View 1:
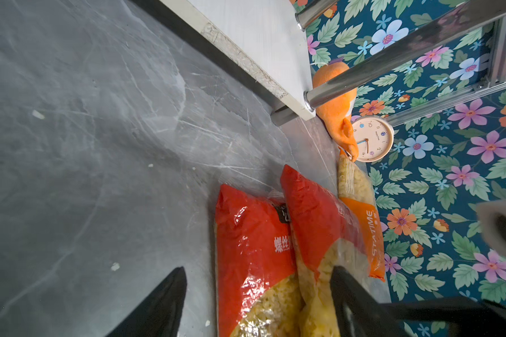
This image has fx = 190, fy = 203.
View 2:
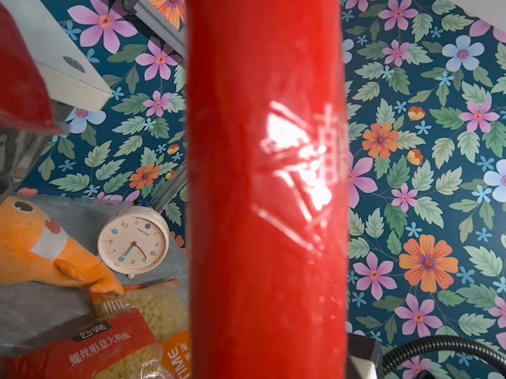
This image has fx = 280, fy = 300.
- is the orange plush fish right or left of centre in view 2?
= left
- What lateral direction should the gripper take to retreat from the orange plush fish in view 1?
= left
